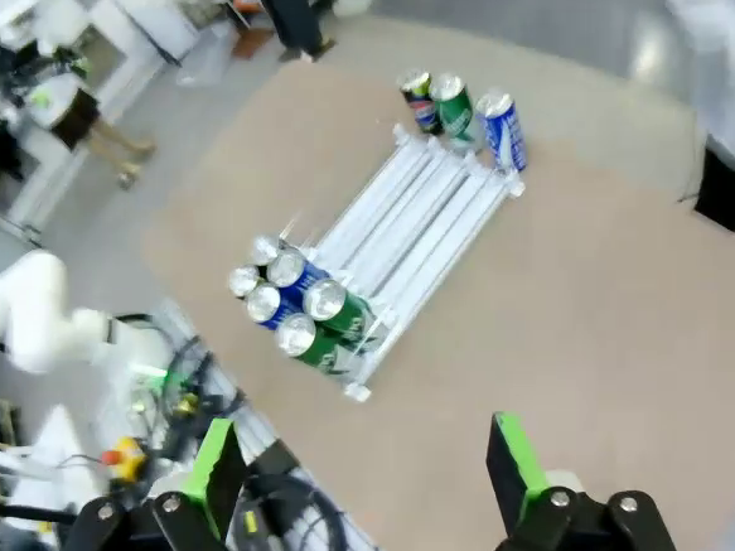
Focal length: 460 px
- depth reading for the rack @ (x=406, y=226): 2.2 feet
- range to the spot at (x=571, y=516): 0.3 feet
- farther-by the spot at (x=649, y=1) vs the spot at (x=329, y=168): 3.1 feet
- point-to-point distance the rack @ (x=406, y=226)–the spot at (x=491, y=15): 6.8 feet
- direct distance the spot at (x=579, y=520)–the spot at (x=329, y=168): 2.5 feet
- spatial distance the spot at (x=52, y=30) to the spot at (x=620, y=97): 13.7 feet
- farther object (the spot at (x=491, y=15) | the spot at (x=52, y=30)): The spot at (x=52, y=30)
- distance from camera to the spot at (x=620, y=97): 5.3 feet
